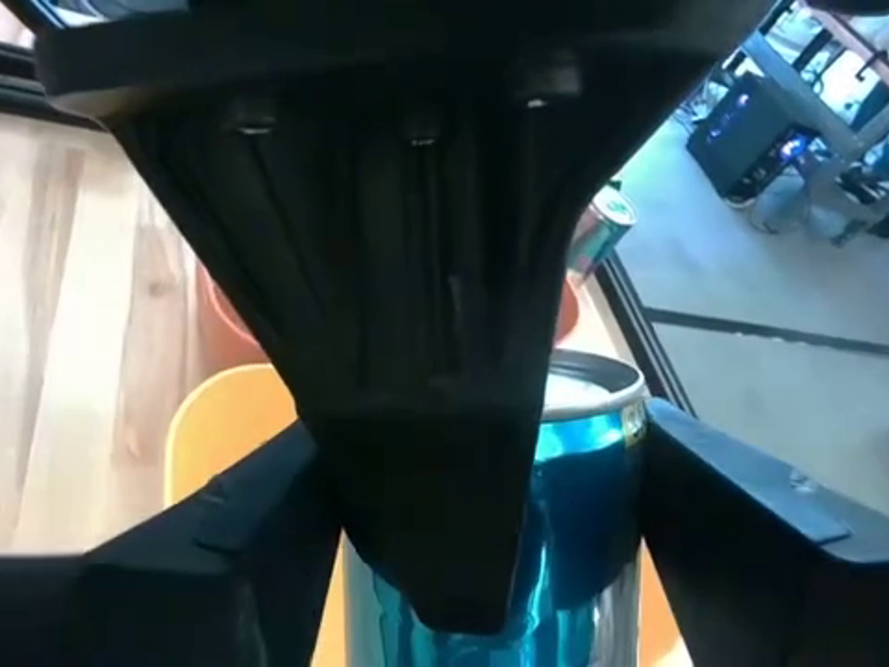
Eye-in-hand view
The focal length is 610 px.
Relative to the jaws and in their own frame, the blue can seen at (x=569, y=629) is 8 mm to the right, 15 mm down and 30 mm back.
